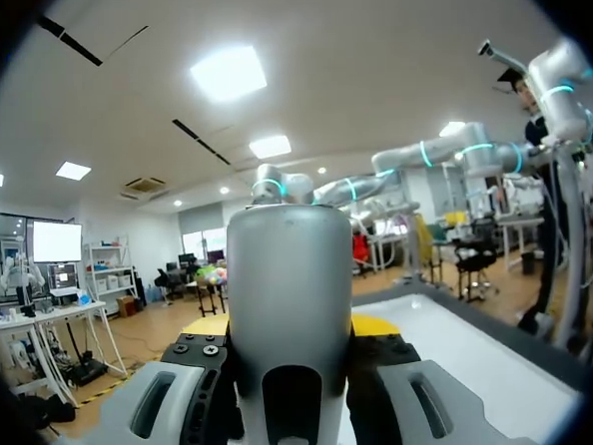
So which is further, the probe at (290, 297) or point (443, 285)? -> point (443, 285)
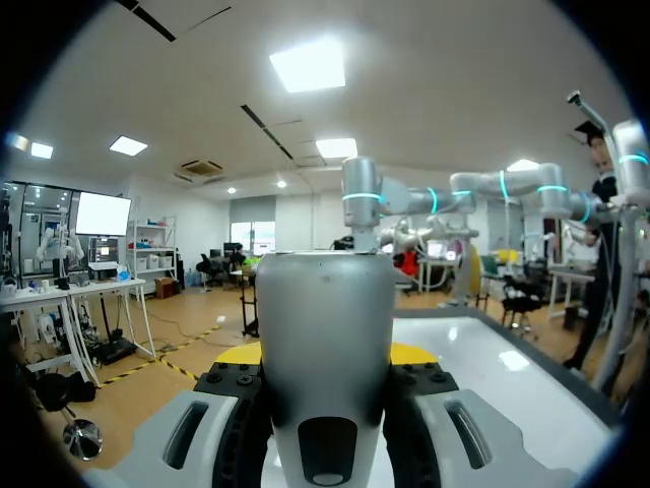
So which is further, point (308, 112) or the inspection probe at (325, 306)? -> point (308, 112)
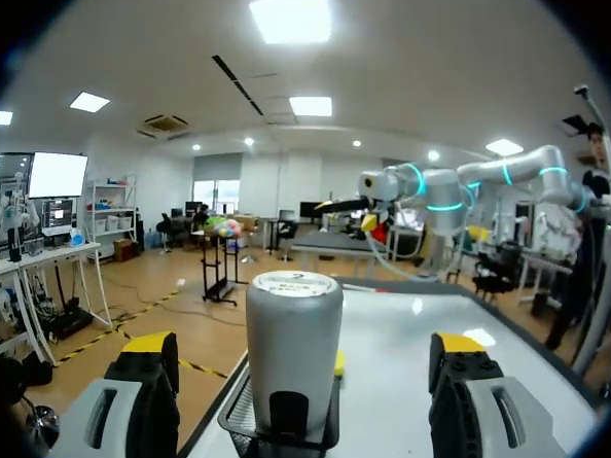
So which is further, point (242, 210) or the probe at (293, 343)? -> point (242, 210)
